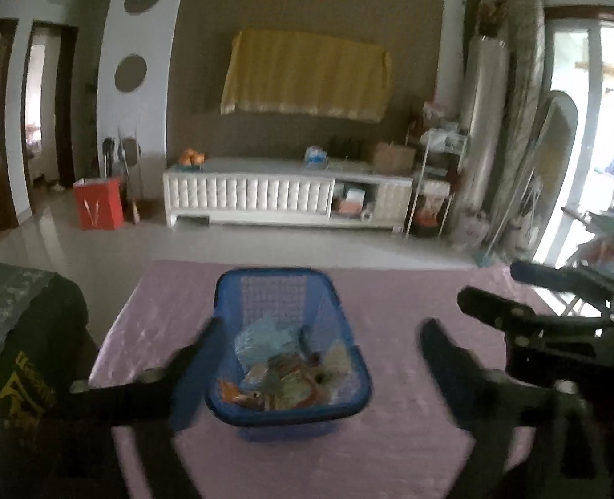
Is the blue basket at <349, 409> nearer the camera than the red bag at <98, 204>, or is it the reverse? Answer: the blue basket
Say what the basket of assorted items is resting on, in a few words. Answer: A pinkish-purple covered surface
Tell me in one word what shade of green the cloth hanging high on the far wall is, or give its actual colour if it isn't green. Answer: Yellow
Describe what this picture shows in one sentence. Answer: A blue plastic basket holding assorted small items sits on a pinkish-purple covered surface in a living room, with a long white cabinet along the far wall and blurry dark gripper parts in the foreground.
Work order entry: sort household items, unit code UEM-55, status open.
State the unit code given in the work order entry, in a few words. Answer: UEM-55
